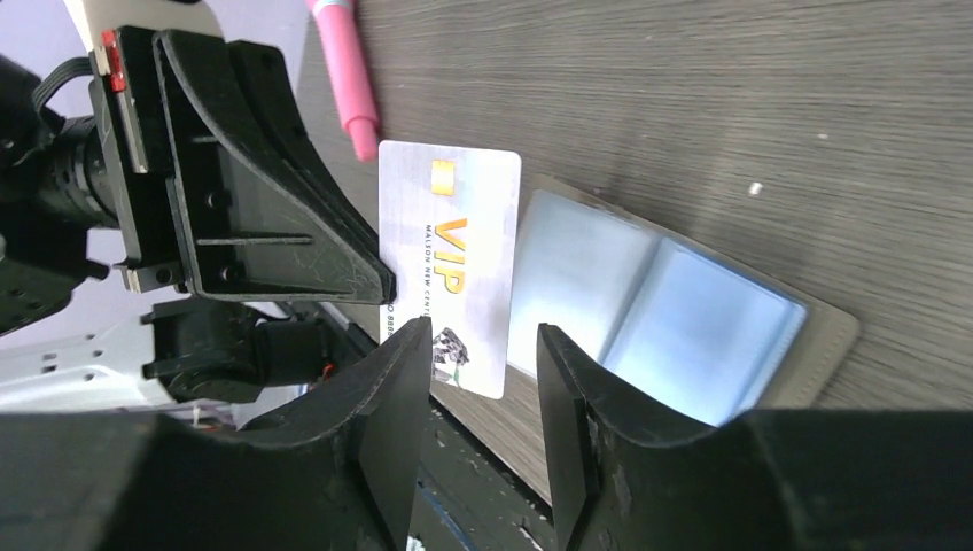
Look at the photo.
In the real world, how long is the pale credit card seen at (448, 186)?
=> Roughly 8.3 centimeters.
